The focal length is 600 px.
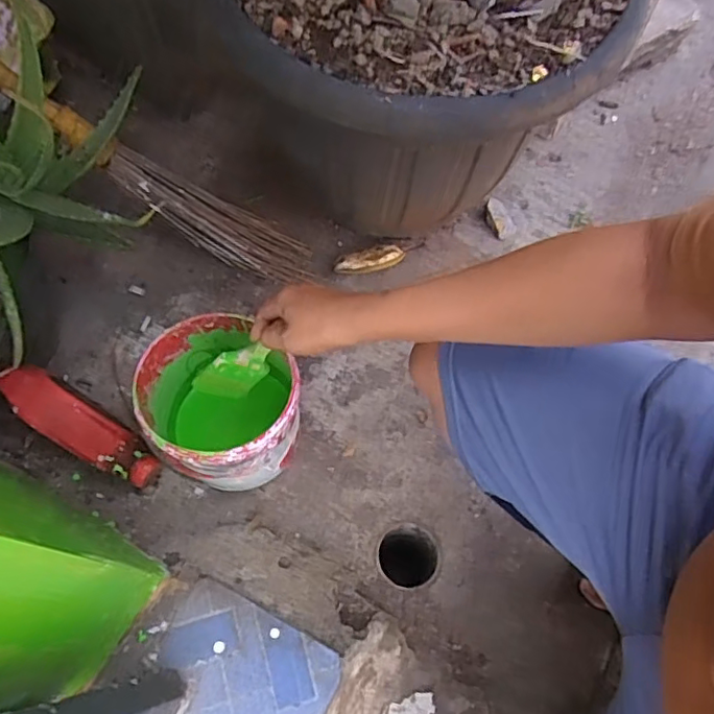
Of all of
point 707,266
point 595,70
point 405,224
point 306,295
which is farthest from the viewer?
point 405,224

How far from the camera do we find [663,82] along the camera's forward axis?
110.5 cm

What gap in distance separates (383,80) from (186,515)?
1.899ft

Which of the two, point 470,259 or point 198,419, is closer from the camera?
point 198,419

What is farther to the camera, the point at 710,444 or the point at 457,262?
the point at 457,262

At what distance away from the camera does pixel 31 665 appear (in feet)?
1.652

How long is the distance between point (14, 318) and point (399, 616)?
0.575 metres

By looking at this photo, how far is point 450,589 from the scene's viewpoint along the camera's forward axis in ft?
2.549

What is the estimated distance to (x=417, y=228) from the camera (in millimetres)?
897

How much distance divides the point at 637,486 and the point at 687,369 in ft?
0.375

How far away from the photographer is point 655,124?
106.6 centimetres

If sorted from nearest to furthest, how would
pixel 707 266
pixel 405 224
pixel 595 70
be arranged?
pixel 707 266 → pixel 595 70 → pixel 405 224

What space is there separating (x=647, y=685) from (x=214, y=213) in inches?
30.22

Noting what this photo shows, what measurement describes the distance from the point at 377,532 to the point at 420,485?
0.086 meters

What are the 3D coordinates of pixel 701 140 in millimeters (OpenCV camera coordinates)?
(600, -377, 1049)

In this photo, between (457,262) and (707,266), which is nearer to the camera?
(707,266)

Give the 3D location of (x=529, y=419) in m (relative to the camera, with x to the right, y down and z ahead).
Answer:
(0.149, 0.054, 0.522)

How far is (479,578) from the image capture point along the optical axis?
2.559 feet

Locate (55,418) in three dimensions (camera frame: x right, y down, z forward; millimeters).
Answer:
(-369, 75, 740)

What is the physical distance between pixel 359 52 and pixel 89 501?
64.1cm

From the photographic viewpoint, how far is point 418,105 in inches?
22.80

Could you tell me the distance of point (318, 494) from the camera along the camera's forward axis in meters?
0.810

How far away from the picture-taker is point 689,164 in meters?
1.034
